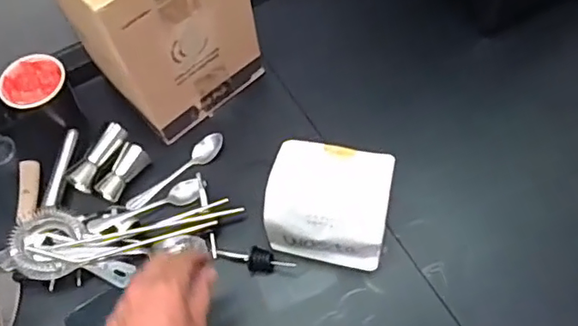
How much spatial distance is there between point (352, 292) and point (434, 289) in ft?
0.30

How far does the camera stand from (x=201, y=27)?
0.64 metres

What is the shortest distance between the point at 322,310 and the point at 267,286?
0.229ft

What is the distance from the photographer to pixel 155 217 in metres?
0.69

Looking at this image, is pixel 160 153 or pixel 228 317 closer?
pixel 228 317

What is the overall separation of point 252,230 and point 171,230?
0.10 meters

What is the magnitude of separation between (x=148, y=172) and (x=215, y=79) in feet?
0.50

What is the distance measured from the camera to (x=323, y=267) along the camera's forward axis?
65.2cm

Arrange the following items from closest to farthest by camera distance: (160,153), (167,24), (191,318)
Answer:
(191,318) < (167,24) < (160,153)

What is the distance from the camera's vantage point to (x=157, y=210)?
692mm

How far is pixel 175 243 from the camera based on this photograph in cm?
65.9

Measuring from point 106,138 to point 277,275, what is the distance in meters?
0.28

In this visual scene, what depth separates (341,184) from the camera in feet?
2.03

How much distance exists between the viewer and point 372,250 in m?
0.62

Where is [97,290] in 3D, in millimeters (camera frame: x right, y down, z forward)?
(-217, 144, 642)

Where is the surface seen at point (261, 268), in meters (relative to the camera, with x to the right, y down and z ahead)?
(-0.031, 0.119, 0.638)

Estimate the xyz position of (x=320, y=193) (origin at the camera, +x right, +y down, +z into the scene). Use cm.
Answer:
(3.4, 3.3, 61.5)

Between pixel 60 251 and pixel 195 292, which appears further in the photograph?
pixel 60 251

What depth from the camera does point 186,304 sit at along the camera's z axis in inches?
18.91

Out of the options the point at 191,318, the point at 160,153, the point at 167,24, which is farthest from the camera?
the point at 160,153

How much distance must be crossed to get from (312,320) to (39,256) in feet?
1.02

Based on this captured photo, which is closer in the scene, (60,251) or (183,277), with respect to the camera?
(183,277)

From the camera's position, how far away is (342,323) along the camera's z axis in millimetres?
619
